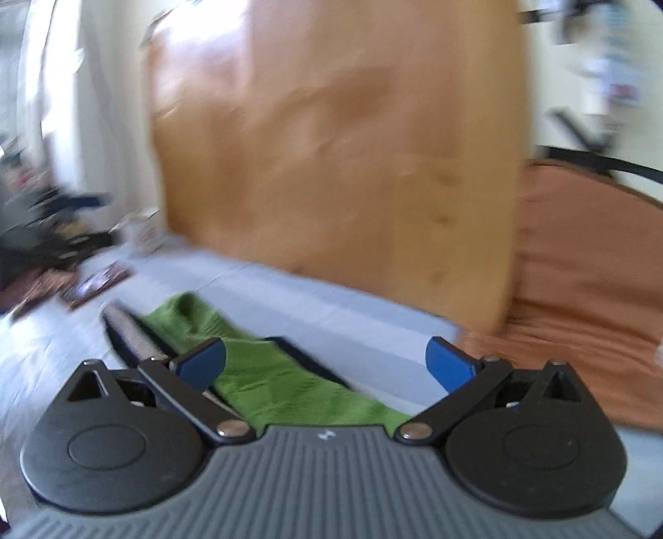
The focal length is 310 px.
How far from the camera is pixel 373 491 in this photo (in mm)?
41

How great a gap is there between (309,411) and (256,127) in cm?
38.7

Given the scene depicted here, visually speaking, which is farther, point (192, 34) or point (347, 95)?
point (192, 34)

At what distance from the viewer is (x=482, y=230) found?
304 millimetres

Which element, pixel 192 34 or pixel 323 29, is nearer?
pixel 323 29

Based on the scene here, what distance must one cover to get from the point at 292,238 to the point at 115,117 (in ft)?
2.240

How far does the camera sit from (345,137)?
357 millimetres

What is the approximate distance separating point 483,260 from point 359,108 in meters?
0.226

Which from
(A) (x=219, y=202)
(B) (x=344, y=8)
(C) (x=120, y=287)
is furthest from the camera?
(A) (x=219, y=202)

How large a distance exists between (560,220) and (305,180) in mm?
321

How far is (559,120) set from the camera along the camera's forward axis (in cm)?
21.9

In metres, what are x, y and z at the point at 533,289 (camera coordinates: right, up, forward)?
(0.221, -0.022, 0.282)

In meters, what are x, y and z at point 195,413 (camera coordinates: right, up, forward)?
(-0.030, -0.033, 0.060)

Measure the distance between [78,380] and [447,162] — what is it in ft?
1.131

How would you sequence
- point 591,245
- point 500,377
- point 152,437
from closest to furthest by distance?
point 152,437, point 500,377, point 591,245

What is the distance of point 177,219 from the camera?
60.3 cm

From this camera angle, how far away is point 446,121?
11.28 inches

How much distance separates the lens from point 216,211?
20.76 inches

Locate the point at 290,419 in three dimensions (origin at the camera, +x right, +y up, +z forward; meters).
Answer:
(-0.027, -0.105, 0.199)

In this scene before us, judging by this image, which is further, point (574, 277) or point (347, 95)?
point (347, 95)

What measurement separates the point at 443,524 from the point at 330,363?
0.225m

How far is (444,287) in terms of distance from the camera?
1.152 ft

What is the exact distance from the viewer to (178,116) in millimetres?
487
